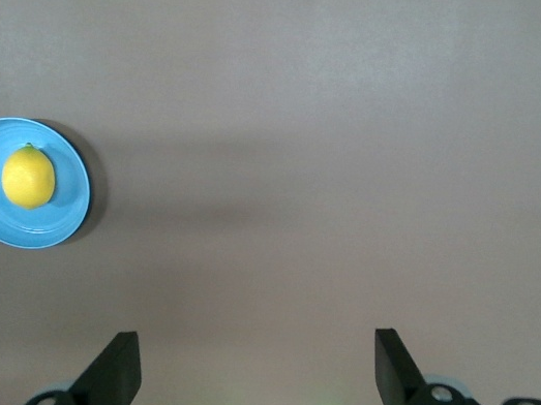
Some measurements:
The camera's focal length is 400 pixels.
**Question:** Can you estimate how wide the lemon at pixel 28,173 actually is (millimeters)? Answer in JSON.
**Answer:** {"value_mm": 74}

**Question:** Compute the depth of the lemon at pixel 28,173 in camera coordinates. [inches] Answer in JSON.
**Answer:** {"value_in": 21.4}

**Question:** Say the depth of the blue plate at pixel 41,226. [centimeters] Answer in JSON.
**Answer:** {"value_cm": 61.1}

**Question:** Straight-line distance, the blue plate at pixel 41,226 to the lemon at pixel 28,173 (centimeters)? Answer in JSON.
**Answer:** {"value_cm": 10.6}

